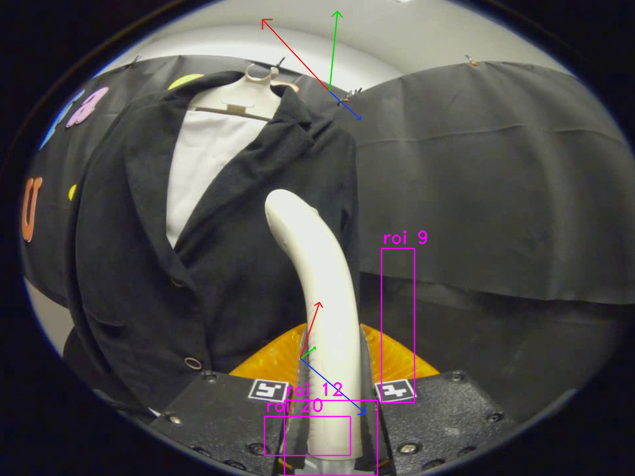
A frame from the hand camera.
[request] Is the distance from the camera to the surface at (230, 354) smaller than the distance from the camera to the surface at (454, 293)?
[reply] Yes.
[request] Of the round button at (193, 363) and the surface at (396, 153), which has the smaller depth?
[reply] The round button at (193, 363).
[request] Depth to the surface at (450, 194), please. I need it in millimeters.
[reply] 347 mm.
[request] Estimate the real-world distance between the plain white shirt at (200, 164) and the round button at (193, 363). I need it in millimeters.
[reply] 244 mm.
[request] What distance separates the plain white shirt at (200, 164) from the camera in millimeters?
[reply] 187 mm.
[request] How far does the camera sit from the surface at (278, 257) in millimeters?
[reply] 215 mm.
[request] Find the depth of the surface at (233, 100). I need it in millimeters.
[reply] 206 mm.
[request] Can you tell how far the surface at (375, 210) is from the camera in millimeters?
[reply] 483 mm.
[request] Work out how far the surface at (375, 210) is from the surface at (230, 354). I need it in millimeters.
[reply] 438 mm.
